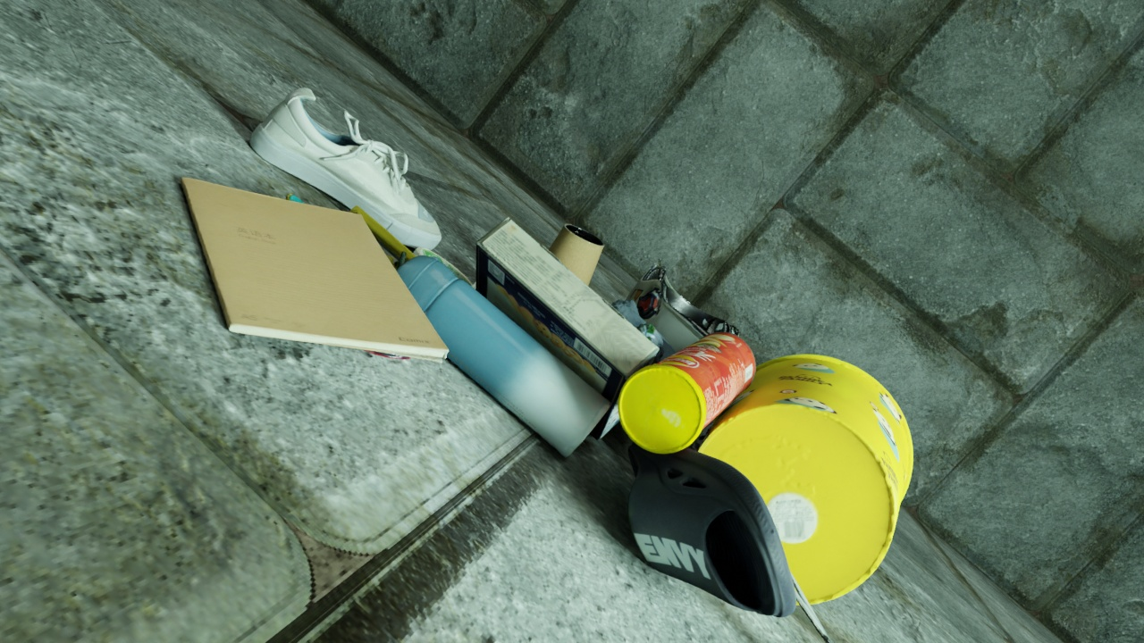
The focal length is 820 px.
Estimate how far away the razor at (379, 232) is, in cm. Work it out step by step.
Opposite edges: (291, 194), (402, 264)
Physical size parallel to the image plane ≈ 12.1 cm
Apparent size = √((402 - 291)² + (264 - 194)²) = 131 px
Distance = focal length × physical size / apparent size = 820 × 12.1 / 131 = 75.7 cm
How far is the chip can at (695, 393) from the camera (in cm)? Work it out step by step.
Opposite edges: (622, 428), (755, 361)
Physical size parallel to the image plane ≈ 13.4 cm
Apparent size = √((755 - 622)² + (428 - 361)²) = 149 px
Distance = focal length × physical size / apparent size = 820 × 13.4 / 149 = 73.7 cm
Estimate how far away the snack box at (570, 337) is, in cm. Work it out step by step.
Opposite edges: (475, 251), (624, 383)
Physical size parallel to the image plane ≈ 18.9 cm
Apparent size = √((624 - 475)² + (383 - 251)²) = 199 px
Distance = focal length × physical size / apparent size = 820 × 18.9 / 199 = 77.9 cm
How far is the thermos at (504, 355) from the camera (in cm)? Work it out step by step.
Opposite edges: (397, 269), (590, 434)
Physical size parallel to the image plane ≈ 22.4 cm
Apparent size = √((590 - 397)² + (434 - 269)²) = 254 px
Distance = focal length × physical size / apparent size = 820 × 22.4 / 254 = 72.3 cm
